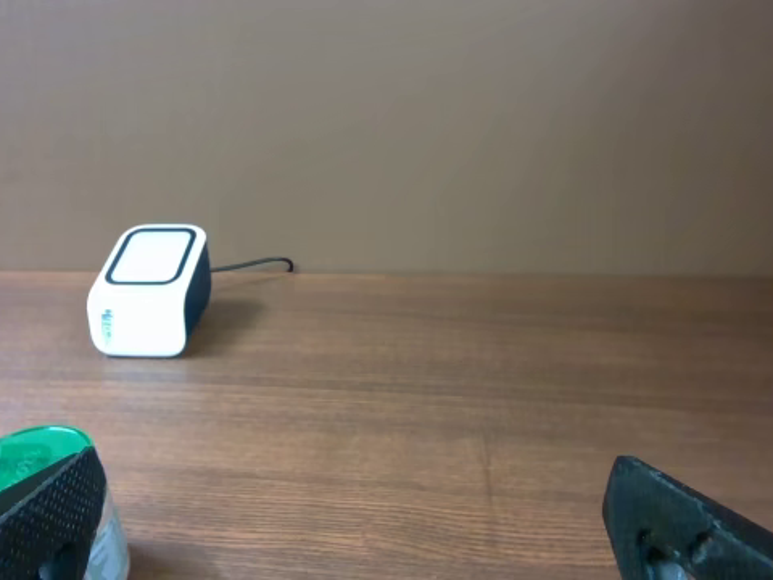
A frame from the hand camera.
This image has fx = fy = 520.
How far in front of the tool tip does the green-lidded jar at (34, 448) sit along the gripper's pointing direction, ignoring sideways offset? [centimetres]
12.3

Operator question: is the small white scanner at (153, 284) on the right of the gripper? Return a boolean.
false

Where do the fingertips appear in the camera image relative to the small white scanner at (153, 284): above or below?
below

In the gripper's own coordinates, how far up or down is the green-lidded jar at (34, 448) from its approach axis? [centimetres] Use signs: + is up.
-10.4

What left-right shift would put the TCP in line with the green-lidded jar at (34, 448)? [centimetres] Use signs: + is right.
-15.6

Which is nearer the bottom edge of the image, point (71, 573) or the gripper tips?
point (71, 573)

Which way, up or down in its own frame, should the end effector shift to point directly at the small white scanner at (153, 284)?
down

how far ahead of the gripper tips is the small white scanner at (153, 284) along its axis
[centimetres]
35.7

